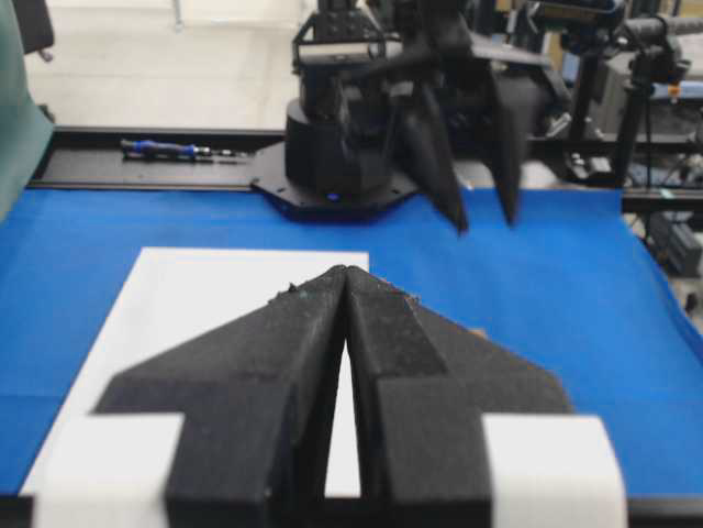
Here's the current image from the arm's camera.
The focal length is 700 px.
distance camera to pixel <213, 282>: 64.8cm.
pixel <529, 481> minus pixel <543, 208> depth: -72.0cm.
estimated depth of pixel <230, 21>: 434.3cm.
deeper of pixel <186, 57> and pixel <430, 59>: Pixel <186, 57>.
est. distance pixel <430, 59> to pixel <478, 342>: 34.2cm.
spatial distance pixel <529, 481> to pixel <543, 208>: 75.4cm.
